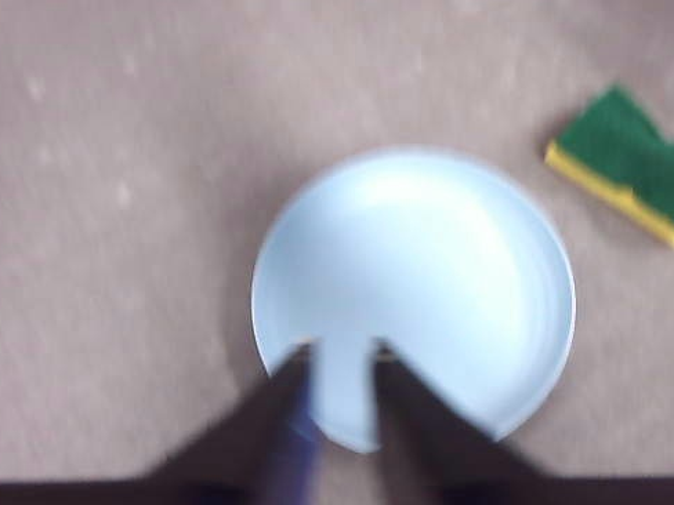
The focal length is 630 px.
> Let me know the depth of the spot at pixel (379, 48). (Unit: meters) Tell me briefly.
0.519 meters from the camera.
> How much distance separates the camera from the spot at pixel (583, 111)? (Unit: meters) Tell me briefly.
Maybe 0.467 meters.
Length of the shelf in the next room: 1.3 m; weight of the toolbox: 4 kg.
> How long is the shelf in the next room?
1.3 m
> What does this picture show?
A gripper reaches over a light blue plate on a greyish-brown surface, with a green and yellow sponge to the right.
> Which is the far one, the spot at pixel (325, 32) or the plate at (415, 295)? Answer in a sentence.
It would be the spot at pixel (325, 32).
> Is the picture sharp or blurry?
The picture is rather blurry, with soft edges throughout.
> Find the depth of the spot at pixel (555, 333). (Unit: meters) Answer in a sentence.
Its depth is about 0.384 meters.
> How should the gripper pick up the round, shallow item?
Grip it by the rim
